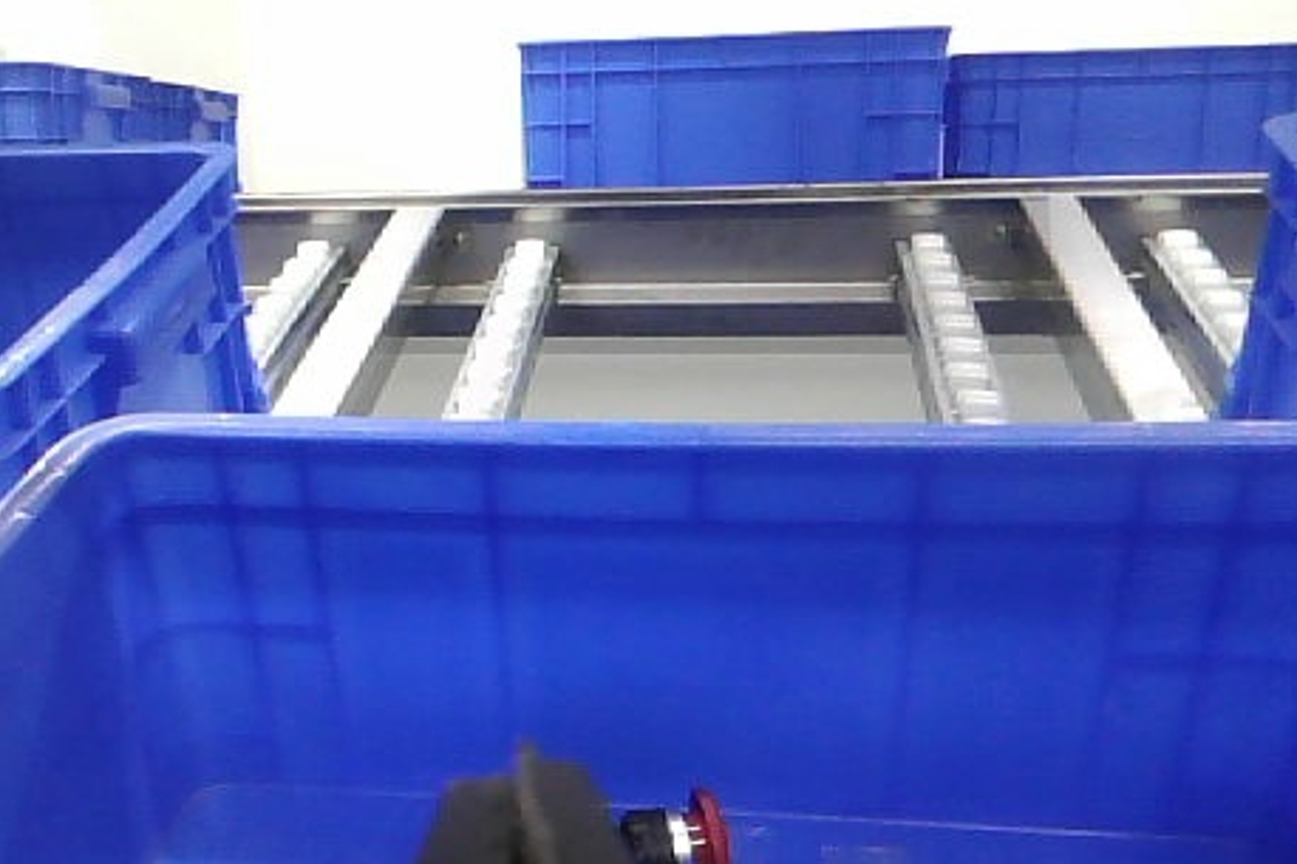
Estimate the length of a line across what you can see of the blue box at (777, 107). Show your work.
Actual size ≈ 42.6 cm
Opposite edges: (524, 115), (940, 103)
Size in the image = sqrt((940 - 524)^2 + (115 - 103)^2) = 416 px
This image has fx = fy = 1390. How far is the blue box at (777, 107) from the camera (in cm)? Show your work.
Distance from the camera = focal length * actual size / size in the image = 1390 * 42.6 / 416 = 142.3 cm
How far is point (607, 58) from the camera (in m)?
1.46
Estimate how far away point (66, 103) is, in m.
1.57
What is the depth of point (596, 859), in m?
0.10
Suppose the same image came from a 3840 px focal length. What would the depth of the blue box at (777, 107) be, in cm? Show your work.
Distance from the camera = focal length * actual size / size in the image = 3840 * 42.6 / 416 = 393.2 cm
